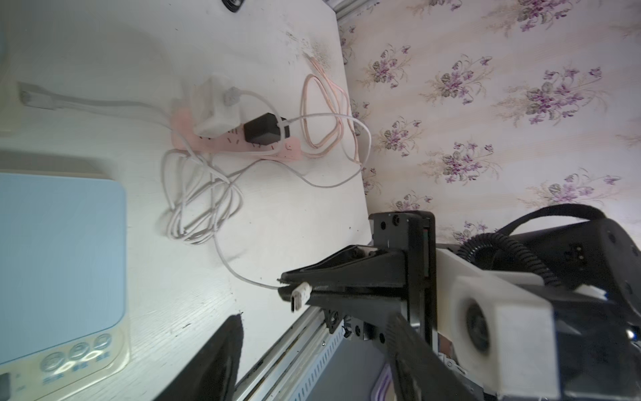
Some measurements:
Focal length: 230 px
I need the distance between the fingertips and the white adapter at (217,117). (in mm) 229 mm
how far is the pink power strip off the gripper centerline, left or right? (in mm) Left: 123 mm
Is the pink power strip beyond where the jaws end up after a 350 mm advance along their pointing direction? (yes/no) No
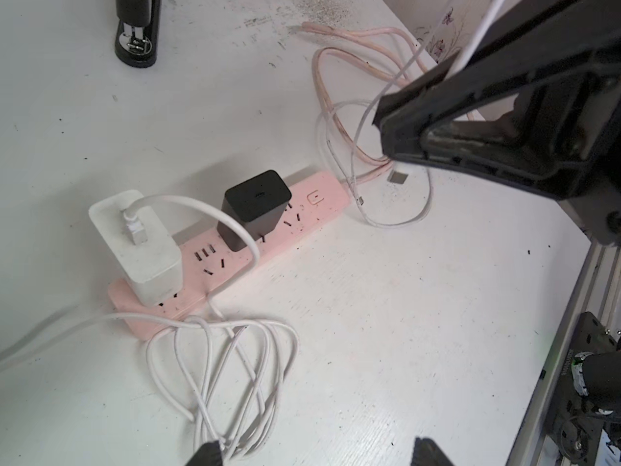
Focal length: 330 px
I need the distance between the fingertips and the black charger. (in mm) 182 mm
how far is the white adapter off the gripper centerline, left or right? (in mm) Left: 100 mm
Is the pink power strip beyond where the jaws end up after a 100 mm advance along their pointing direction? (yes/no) Yes
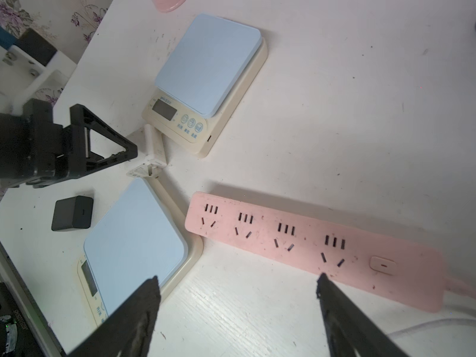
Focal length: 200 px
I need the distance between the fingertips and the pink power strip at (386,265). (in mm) 134 mm
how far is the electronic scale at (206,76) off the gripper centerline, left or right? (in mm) Left: 41 mm
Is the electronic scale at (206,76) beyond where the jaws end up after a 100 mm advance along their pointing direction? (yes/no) Yes
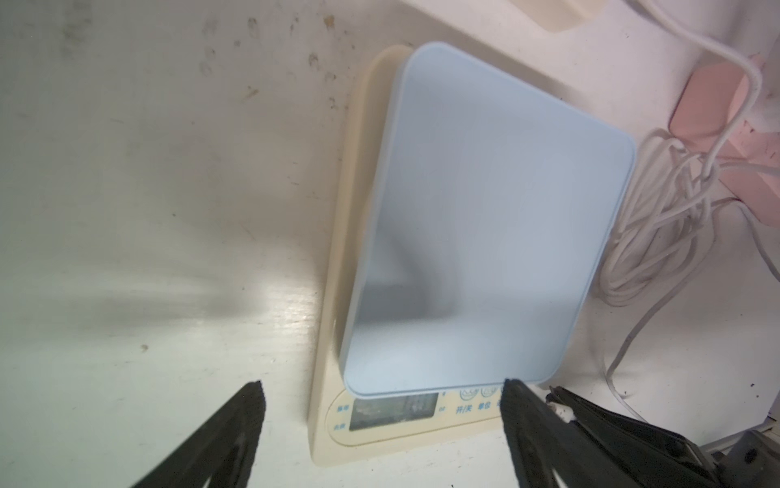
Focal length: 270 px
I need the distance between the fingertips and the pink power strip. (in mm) 243 mm
